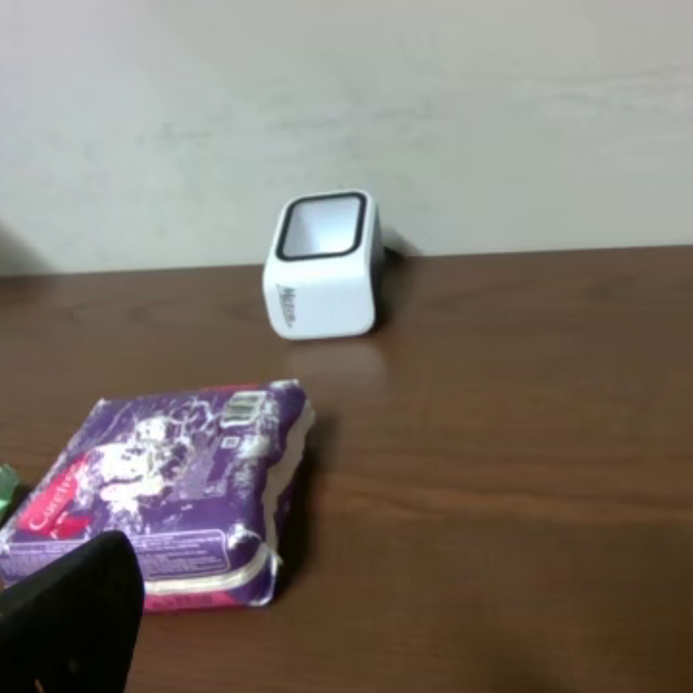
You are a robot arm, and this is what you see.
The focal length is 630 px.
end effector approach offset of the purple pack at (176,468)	0.175 metres
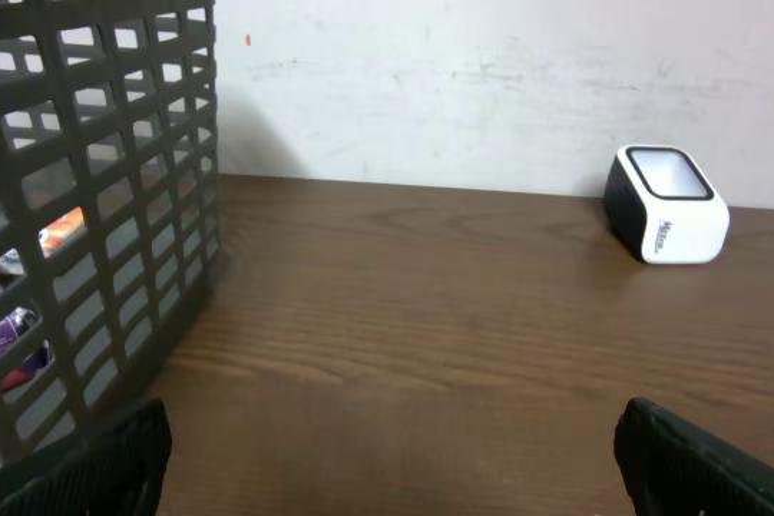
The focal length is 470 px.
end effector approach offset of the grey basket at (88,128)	0.133 metres
